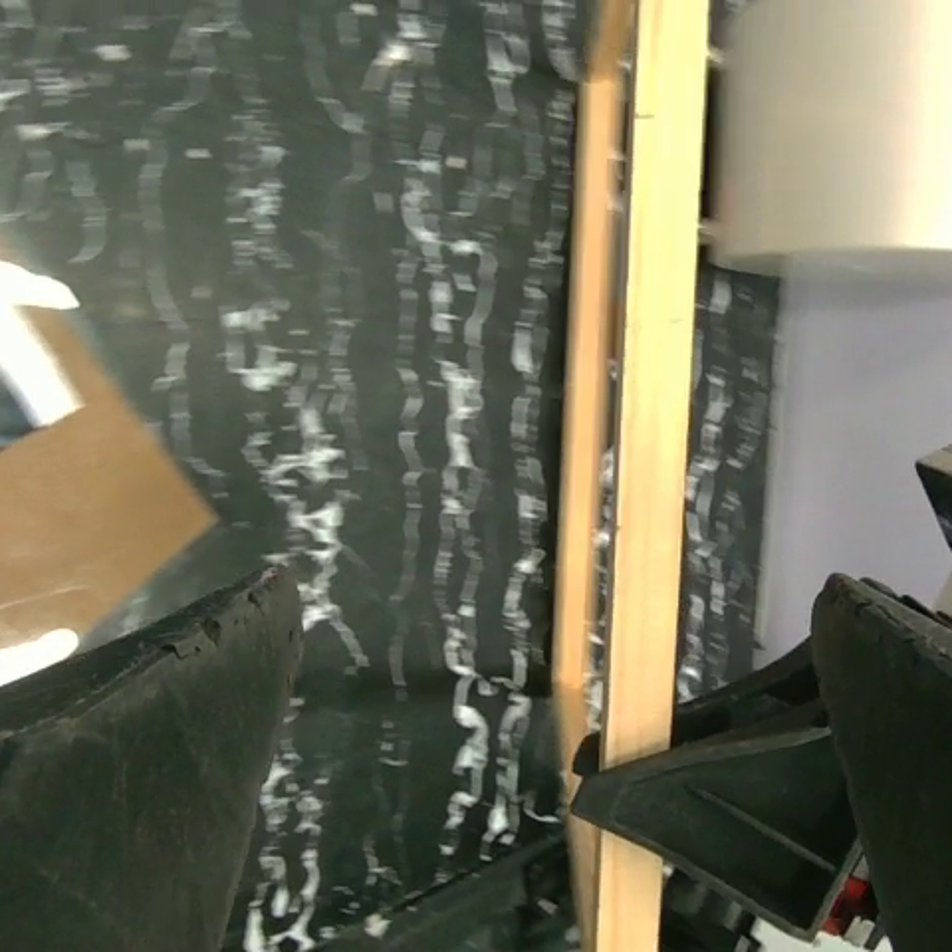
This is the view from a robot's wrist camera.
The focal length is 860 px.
[request] can u tell if the frame rail at x=645, y=377 is left or right of gripper
[reply] Right, I think.
[request] Tell me whether the jaws would still fall short of the frame rail at x=645, y=377 once pushed 44 mm along their axis. True or false?
[reply] True
